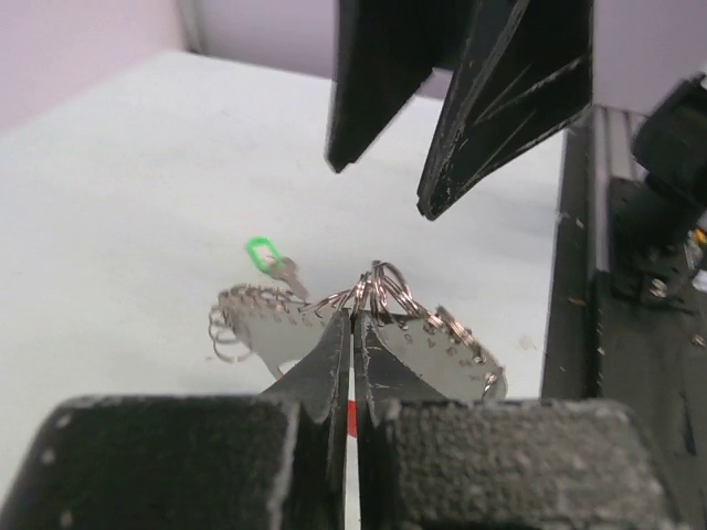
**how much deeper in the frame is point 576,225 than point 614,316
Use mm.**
Roughly 107 mm.

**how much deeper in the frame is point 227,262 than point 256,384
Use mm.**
Roughly 87 mm.

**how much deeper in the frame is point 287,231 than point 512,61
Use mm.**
Roughly 294 mm.

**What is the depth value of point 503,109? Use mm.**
Roughly 160 mm.

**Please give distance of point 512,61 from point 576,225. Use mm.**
386 mm or so.

